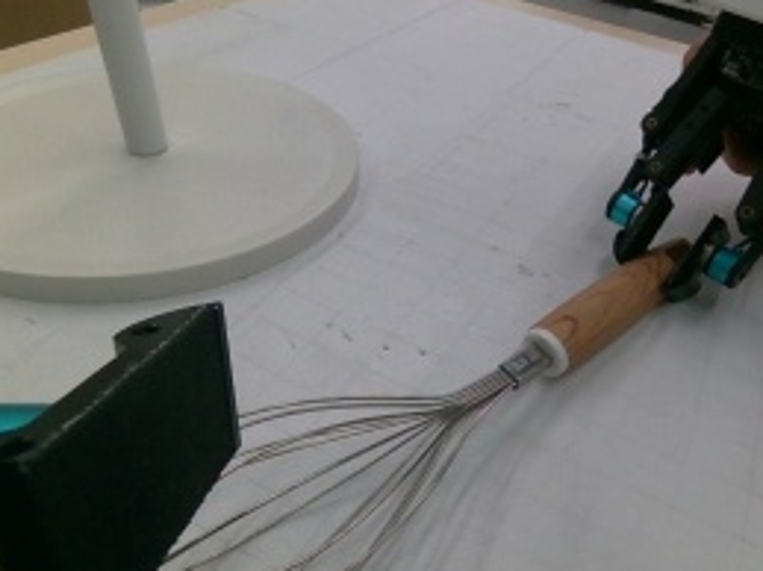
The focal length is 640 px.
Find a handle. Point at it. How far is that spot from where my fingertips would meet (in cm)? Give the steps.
Where the fingertips would meet: at (529, 339), depth ≈ 11.4 cm
Handle: at (593, 319), depth ≈ 24.7 cm
Forward = object depth − fingertip depth = 24.7 − 11.4 = 13.3 cm
Right of the fingertips ≈ 3.6 cm
Down from the fingertips ≈ 0.1 cm
Total distance = √(forward² + right² + down²) = √(13.3² + 3.6² + 0.1²) = 13.8 cm
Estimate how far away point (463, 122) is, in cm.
41.3
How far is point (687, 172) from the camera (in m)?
0.315
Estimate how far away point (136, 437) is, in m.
0.069
